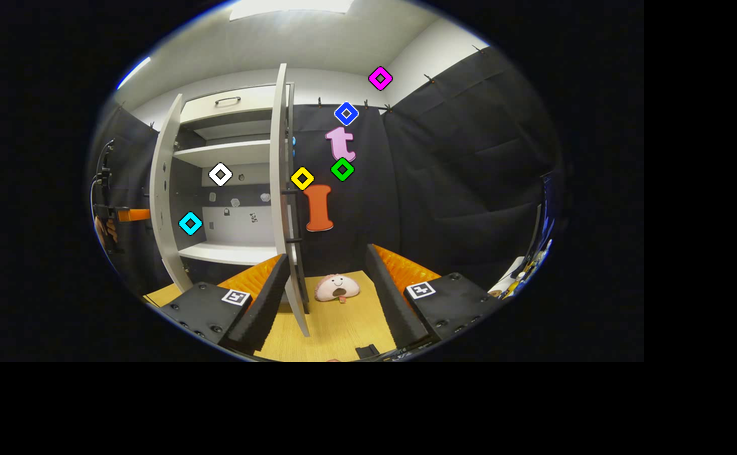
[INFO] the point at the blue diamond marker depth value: 46.0 in
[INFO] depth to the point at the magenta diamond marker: 79.7 in
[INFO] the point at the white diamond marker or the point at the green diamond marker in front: the point at the white diamond marker
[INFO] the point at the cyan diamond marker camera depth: 22.6 in
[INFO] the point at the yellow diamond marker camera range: 41.1 in
